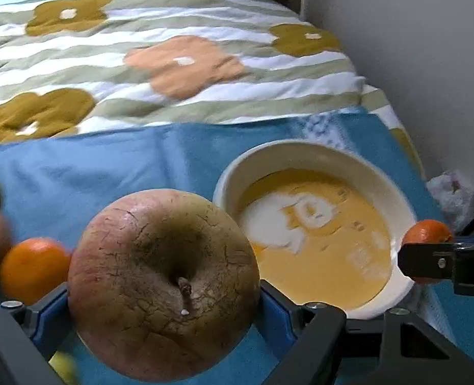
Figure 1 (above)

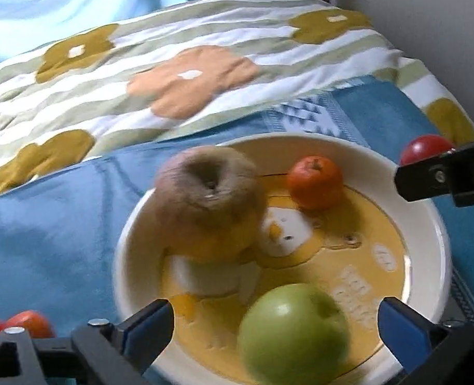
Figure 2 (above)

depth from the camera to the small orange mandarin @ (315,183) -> 26 centimeters
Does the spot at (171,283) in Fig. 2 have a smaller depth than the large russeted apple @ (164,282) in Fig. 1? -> No
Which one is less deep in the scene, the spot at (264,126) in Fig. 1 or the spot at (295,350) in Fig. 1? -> The spot at (295,350) in Fig. 1
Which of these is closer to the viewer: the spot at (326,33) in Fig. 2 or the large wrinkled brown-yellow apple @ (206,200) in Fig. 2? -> The large wrinkled brown-yellow apple @ (206,200) in Fig. 2
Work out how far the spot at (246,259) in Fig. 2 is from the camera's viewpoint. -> 25 centimeters
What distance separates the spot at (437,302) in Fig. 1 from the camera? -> 33 centimeters
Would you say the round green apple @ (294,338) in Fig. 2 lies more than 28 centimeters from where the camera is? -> No
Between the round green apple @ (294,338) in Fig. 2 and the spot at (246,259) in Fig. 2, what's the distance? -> 11 centimeters
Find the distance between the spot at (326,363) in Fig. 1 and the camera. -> 8 centimeters
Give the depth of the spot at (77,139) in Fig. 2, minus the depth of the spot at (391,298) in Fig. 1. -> 44 centimeters
